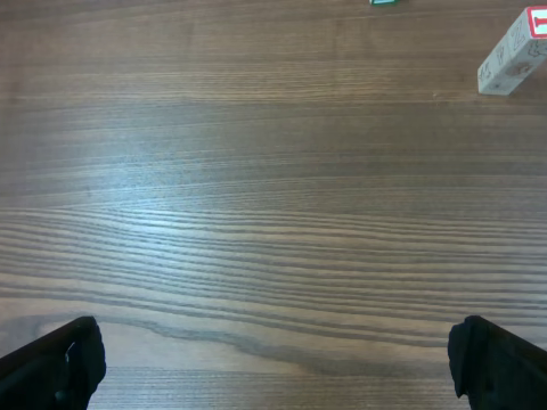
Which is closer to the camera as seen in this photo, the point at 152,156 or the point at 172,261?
the point at 172,261

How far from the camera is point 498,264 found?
33.9 centimetres

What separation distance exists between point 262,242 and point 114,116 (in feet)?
0.713

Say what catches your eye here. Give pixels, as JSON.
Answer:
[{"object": "green-marked cube", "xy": [383, 2]}]

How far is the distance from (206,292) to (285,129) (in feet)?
0.600

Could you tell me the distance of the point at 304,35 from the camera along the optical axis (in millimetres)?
410

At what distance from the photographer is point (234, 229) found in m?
0.371

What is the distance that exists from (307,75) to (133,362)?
1.112ft

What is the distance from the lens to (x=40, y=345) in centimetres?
7.6

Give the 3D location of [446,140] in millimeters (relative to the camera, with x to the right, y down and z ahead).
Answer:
(175, -65, 368)

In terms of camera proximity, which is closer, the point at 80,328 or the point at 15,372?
the point at 15,372

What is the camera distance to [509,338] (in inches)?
2.99

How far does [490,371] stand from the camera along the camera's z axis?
0.262 feet

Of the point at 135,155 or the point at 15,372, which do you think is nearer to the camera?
the point at 15,372

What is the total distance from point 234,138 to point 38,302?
0.259m

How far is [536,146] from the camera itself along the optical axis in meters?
0.358

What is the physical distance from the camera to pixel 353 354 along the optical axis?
33.5 centimetres

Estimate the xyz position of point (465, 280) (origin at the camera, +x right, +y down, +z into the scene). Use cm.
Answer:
(17.9, 7.1, 33.9)
